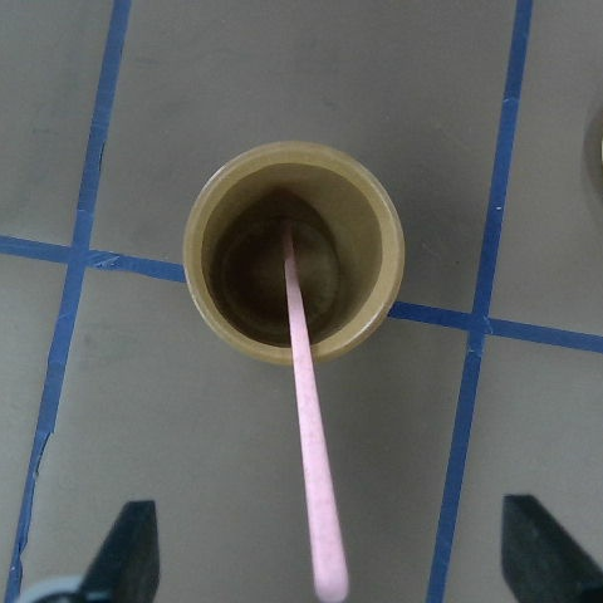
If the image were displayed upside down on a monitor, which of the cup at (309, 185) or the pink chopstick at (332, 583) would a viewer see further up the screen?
the pink chopstick
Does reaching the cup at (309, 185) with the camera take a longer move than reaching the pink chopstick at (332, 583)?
yes
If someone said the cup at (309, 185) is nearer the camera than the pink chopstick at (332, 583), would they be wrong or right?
wrong
